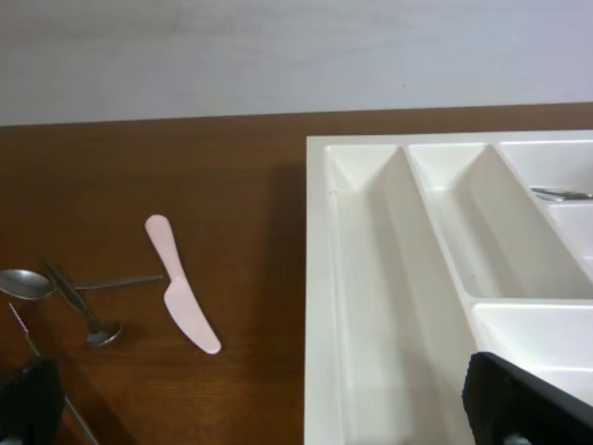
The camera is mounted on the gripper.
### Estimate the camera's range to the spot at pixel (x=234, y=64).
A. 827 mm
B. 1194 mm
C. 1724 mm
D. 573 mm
D. 573 mm

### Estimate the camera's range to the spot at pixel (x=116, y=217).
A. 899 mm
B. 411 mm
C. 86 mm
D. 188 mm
B. 411 mm

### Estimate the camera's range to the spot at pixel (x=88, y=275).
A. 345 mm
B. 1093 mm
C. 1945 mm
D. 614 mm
A. 345 mm

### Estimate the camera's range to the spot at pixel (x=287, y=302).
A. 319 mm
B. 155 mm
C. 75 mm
A. 319 mm

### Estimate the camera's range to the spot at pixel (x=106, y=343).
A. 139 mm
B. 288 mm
B. 288 mm

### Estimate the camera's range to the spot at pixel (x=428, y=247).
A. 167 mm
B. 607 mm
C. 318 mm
C. 318 mm

